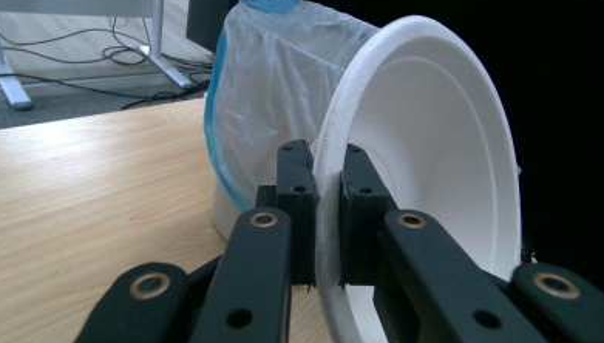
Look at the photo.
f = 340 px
### How far does the camera sit from pixel (68, 19)? No need to be exact.
85 inches

### How far does the camera sit from pixel (302, 179)? No need to be exact.
4 inches

### How far does the camera sit from pixel (292, 25)? No need to be exact.
13 inches

### How far does the camera sit from pixel (268, 220)? No need to be exact.
3 inches

